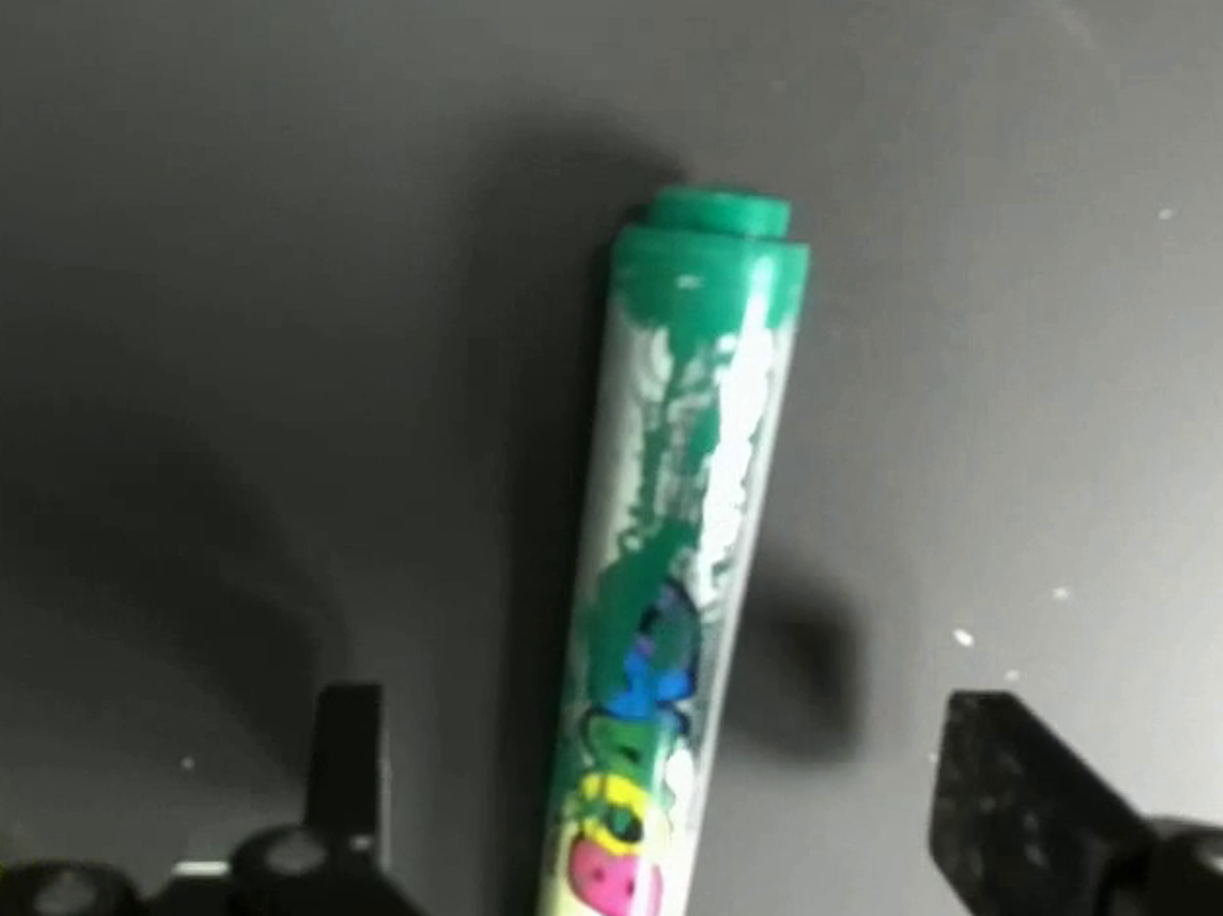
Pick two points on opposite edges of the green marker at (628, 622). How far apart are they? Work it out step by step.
Physical span ≈ 1.8 cm
Edge pixels: (571, 614), (736, 639)
Apparent span = √((736 − 571)² + (639 − 614)²) = 167 px
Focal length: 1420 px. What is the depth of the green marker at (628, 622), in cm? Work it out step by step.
Depth = focal length × physical span / apparent span = 1420 × 1.8 / 167 = 15.3 cm
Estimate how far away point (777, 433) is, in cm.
16.5
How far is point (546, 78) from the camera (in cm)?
15.2
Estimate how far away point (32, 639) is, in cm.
16.5
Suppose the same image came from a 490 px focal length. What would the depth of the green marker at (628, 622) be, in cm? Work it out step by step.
Depth = focal length × physical span / apparent span = 490 × 1.8 / 167 = 5.3 cm
